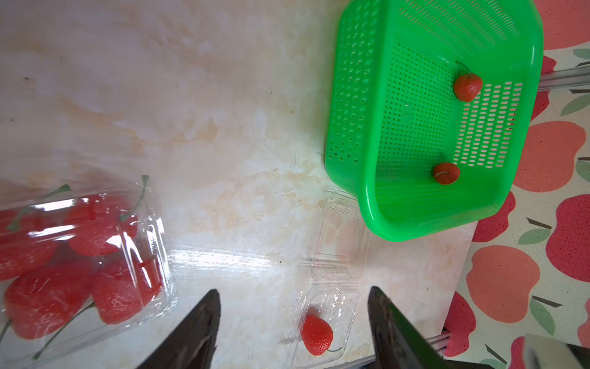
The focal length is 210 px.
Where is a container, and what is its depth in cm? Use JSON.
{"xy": [87, 278], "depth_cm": 13.0}
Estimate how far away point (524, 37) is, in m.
0.282
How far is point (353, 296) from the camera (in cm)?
34.0
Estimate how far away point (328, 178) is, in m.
0.268
